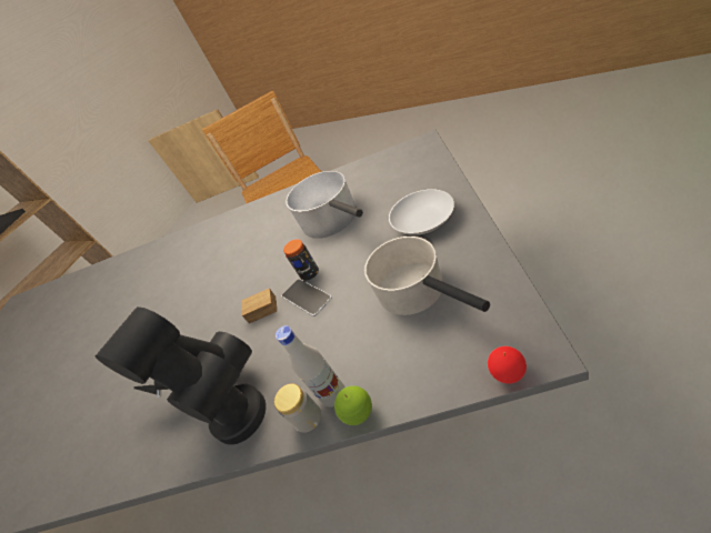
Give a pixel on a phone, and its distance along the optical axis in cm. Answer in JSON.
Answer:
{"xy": [307, 297], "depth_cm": 108.9}

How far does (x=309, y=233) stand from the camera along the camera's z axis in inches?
50.15

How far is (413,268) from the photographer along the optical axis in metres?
1.03

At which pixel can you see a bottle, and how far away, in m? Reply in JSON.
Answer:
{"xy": [310, 366], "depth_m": 0.747}

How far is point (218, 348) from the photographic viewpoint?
2.896 ft

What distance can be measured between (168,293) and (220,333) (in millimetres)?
545

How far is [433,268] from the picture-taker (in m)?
0.89

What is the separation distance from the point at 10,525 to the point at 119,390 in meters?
0.34

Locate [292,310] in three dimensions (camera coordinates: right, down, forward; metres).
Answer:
(-0.170, 0.119, 1.085)

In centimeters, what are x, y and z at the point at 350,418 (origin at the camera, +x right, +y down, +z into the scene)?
(-0.9, 28.4, 75.3)

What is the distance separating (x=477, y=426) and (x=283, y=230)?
96.4 cm

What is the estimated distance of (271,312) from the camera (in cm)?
110.1

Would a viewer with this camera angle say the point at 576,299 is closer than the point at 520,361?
No

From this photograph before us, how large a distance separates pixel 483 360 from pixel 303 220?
682 millimetres

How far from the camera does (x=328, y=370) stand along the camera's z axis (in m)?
0.79

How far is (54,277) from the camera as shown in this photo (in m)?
2.07

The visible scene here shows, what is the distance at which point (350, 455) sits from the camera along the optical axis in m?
1.50

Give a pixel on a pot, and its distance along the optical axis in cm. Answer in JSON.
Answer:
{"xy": [406, 270], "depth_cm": 103.2}

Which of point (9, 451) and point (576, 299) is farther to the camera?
point (576, 299)
